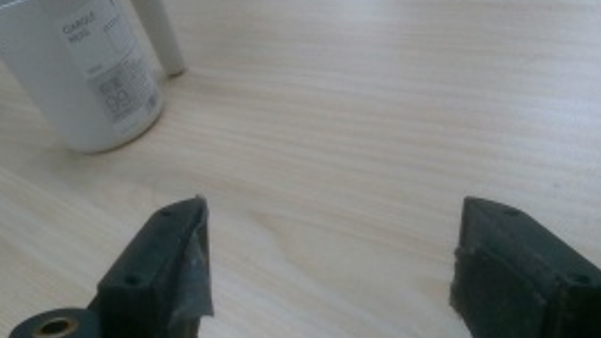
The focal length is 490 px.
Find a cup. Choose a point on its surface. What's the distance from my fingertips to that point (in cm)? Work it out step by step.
Where the fingertips would meet: at (328, 228), depth: about 11.2 cm
Cup: at (59, 37), depth: about 25.0 cm
Forward = object depth - fingertip depth = 25.0 - 11.2 = 13.8 cm
Right of the fingertips: about -12.7 cm
Down from the fingertips: about -9.0 cm
Straight-line distance = sqrt(forward^2 + right^2 + down^2) = sqrt(13.8^2 + (-12.7)^2 + (-9.0)^2) = 20.8 cm
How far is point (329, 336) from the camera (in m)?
0.17
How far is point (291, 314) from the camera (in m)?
0.18
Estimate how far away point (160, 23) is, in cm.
32.6
